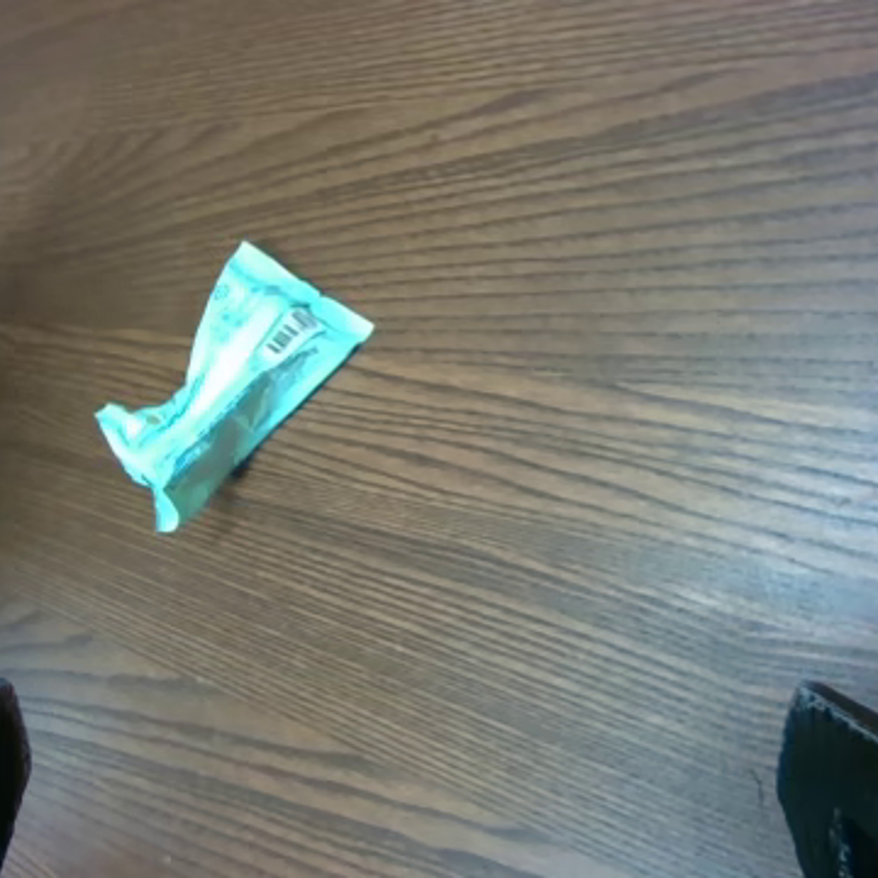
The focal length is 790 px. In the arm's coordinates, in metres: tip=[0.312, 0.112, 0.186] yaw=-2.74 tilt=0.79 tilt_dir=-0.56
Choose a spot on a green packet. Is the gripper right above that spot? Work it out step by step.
Green packet: pixel (276, 337)
Where the gripper would land: (697, 639)
Offset right in the image ≈ -0.161 m
Offset up in the image ≈ 0.123 m
Image right, in the arm's axes = (cos(yaw), sin(yaw)) = (cos(-2.74), sin(-2.74)) = (-0.920, -0.391)
Image up, in the arm's axes = (-sin(yaw), cos(yaw)) = (0.391, -0.920)
Move = offset right × image right + offset up × image up = -0.161 × (-0.920, -0.391) + 0.123 × (0.391, -0.920) = (0.196, -0.050) m
New position = tip + move = (0.312, 0.112) + (0.196, -0.050) = (0.508, 0.062) m
Distance to move = √(0.196² + (-0.050)²) = 0.202 m
Lined up (within 0.02 m)? 0.202 ≥ 0.02, so no
